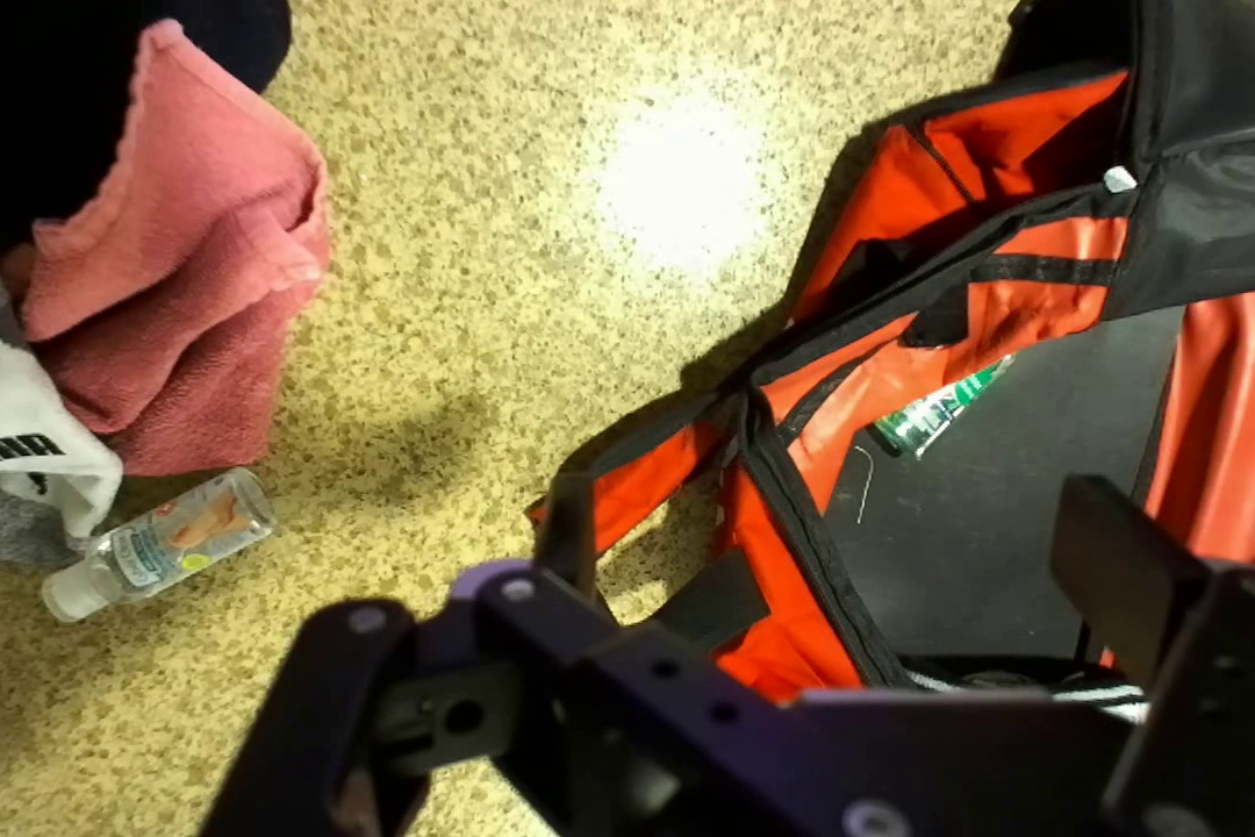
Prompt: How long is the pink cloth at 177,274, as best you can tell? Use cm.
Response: 16.8 centimeters

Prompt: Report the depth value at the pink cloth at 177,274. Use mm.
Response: 348 millimeters

